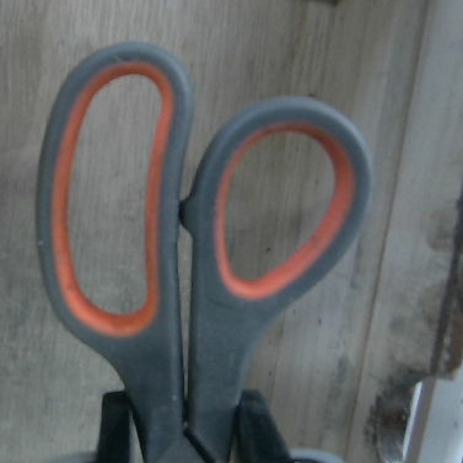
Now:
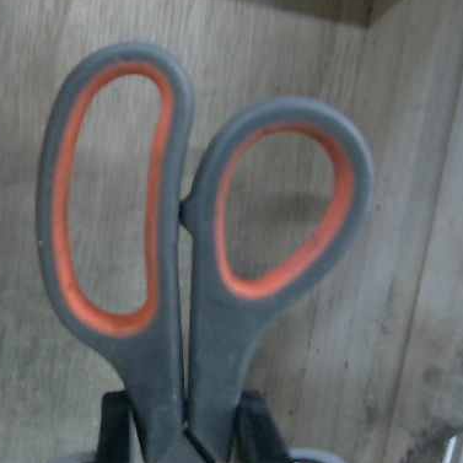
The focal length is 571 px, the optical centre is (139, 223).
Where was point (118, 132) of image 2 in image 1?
[102, 102]
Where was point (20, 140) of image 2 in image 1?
[9, 110]
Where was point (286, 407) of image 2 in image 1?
[265, 366]
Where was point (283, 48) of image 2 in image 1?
[256, 23]
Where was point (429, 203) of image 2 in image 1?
[393, 165]
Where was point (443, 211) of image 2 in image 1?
[406, 172]
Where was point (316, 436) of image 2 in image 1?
[293, 392]
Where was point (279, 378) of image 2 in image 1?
hidden
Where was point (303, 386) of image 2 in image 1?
[281, 346]
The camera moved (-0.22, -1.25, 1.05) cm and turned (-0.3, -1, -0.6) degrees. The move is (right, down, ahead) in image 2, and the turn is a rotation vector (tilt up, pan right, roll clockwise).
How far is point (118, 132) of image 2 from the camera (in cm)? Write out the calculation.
In image 1: (102, 102)
Lens distortion: small
With the camera's turn undone = (102, 102) rotated by (0.3, 1, 0.6) degrees = (113, 99)
Shift in y = 99 − 132 = -33 px
Pixels from centre = 99 − 223 = -124 px
Depth = (focal length × move down − pixels from centre × move ahead) ÷ shift = (571 × (-1.25) − (-124) × 1.05) ÷ (-33) = (-713.75 − (-130.2)) ÷ (-33) = -583.55 ÷ (-33) = 17.7 cm
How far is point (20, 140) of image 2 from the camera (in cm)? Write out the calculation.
In image 1: (9, 110)
Lens distortion: small
With the camera's turn undone = (9, 110) rotated by (0.3, 1, 0.6) degrees = (21, 106)
Shift in y = 106 − 140 = -34 px
Pixels from centre = 106 − 223 = -117 px
Depth = (focal length × move down − pixels from centre × move ahead) ÷ shift = (571 × (-1.25) − (-117) × 1.05) ÷ (-34) = (-713.75 − (-122.85)) ÷ (-34) = -590.9 ÷ (-34) = 17.4 cm
